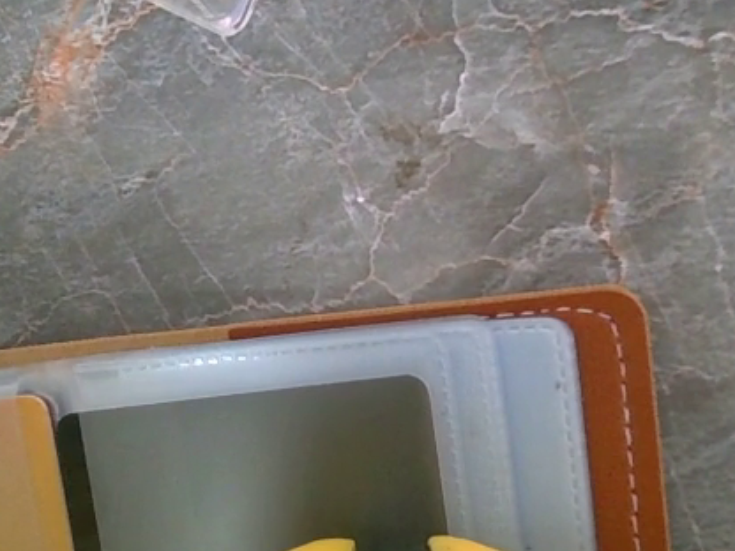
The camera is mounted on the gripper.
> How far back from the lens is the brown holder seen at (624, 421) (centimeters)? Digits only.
8.5
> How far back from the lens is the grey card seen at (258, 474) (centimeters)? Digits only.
9.5
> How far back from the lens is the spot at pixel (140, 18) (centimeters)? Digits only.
10.6
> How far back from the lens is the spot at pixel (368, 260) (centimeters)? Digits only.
9.9
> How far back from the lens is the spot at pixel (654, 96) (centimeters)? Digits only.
8.8
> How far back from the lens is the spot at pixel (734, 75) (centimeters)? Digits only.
8.5
